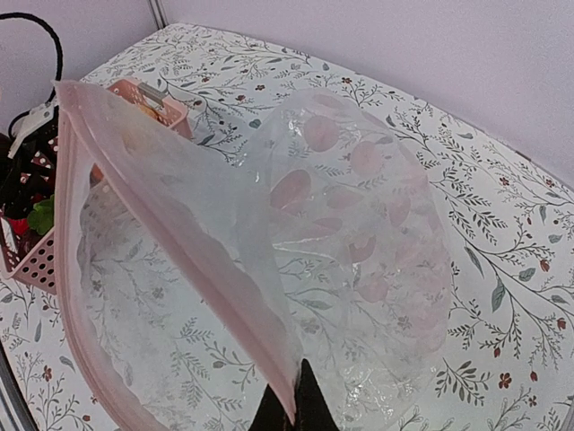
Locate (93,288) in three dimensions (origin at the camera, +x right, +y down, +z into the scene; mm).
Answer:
(-209, 81, 277)

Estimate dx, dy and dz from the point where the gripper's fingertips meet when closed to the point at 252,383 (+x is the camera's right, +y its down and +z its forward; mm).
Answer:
(-33, 101, 153)

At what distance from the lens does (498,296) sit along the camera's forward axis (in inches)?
10.40

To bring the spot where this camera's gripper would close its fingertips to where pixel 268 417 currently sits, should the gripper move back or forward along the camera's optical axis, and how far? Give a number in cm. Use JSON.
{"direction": "back", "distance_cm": 3.2}

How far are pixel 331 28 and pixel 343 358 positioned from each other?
1.673 ft

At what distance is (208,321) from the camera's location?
0.921ft

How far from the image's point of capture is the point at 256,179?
359mm

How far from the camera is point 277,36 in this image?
564 millimetres

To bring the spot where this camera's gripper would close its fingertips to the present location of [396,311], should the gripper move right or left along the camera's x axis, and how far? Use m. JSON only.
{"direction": "right", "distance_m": 0.106}

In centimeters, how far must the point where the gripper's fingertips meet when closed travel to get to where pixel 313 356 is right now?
18.9

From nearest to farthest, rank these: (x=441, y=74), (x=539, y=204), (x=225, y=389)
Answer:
(x=225, y=389), (x=539, y=204), (x=441, y=74)

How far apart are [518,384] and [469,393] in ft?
0.197

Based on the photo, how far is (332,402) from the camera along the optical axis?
0.767 feet

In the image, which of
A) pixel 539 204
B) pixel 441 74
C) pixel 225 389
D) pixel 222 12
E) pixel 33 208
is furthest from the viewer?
pixel 222 12

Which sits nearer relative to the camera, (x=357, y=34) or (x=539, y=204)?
(x=539, y=204)

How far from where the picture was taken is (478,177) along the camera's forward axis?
1.147ft

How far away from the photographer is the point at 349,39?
0.467 meters

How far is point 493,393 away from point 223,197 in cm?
35.6

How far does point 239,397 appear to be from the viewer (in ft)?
0.784

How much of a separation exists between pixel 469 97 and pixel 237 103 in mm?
369

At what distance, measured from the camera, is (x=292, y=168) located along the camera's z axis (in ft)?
1.186

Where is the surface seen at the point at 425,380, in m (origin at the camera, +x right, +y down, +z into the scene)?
(0.126, 0.152, 0.232)

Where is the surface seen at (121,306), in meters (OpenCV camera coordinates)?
(-0.172, 0.096, 0.275)

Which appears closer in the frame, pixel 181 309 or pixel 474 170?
pixel 181 309

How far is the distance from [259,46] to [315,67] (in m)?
0.155

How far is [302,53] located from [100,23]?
23.06 inches

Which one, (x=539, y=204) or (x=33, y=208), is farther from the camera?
(x=539, y=204)
